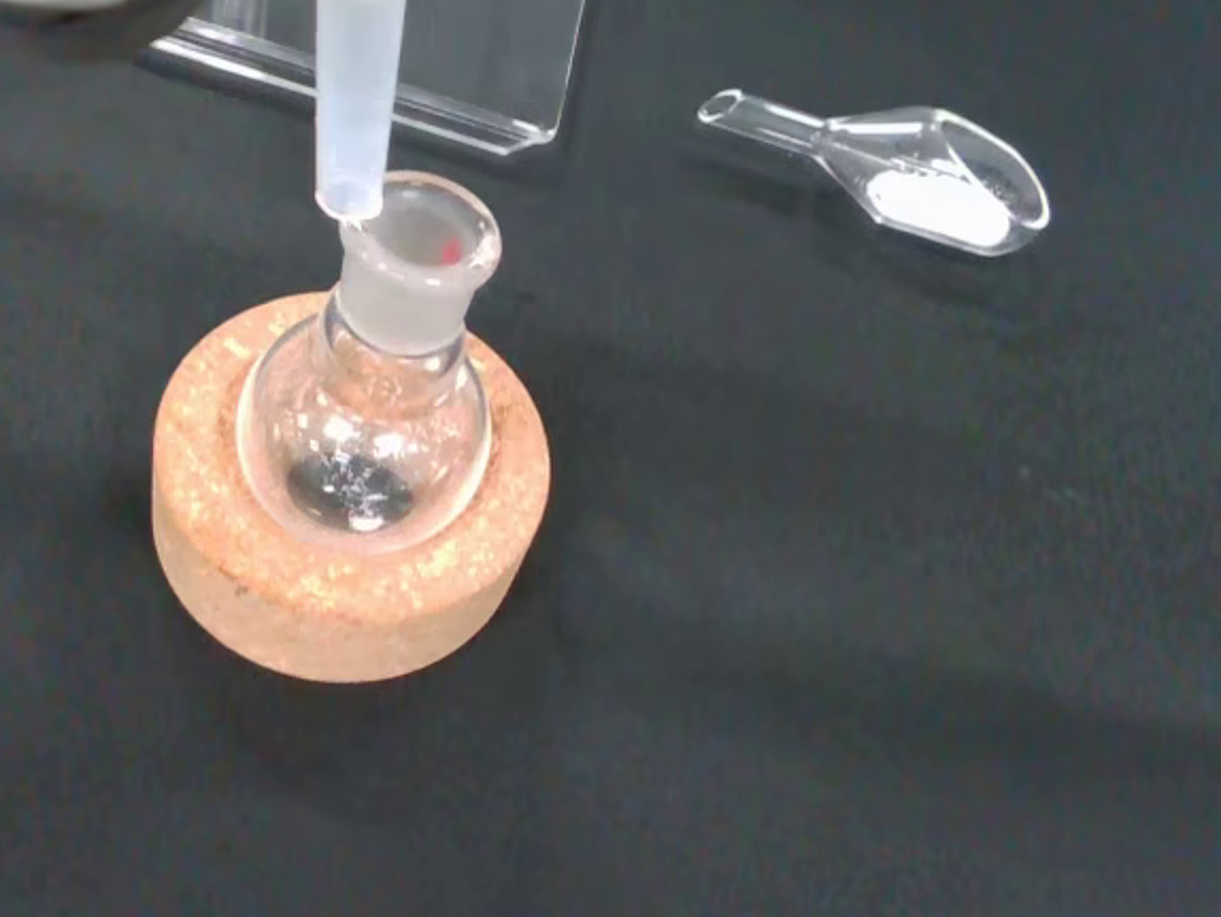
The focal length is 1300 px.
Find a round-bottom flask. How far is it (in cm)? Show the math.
Pixel: (362, 411)
Edge pixels: (265, 357), (471, 366)
Apparent span = √((471 - 265)² + (366 - 357)²) = 206 px
Real span ≈ 3.9 cm
Depth = focal length · real span / apparent span = 1300 · 3.9 / 206 = 24.6 cm
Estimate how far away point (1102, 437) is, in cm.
35.6
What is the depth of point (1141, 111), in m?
0.452
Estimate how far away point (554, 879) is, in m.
0.248
